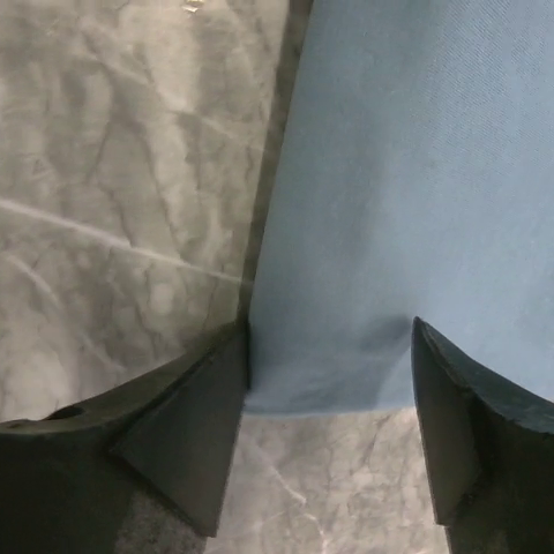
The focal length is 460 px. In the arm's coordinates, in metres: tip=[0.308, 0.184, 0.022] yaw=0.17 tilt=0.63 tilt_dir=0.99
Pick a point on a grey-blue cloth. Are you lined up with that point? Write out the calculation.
Grey-blue cloth: at (491, 176)
Where the gripper would land, going straight down: (324, 325)
Error right in the picture ≈ 0.063 m
Error up in the picture ≈ 0.044 m
Picture right, in the arm's axes = (cos(yaw), sin(yaw)) = (cos(0.17), sin(0.17)) = (0.986, 0.169)
Picture up, in the arm's axes = (-sin(yaw), cos(yaw)) = (-0.169, 0.986)
Move = error right × picture right + error up × picture up = 0.063 × (0.986, 0.169) + 0.044 × (-0.169, 0.986) = (0.055, 0.054) m
Goal = tip + move = (0.308, 0.184) + (0.055, 0.054) = (0.363, 0.238) m
Length of the move = √(0.055² + 0.054²) = 0.077 m
Lined up (within 0.02 m)? 0.077 ≥ 0.02, so no
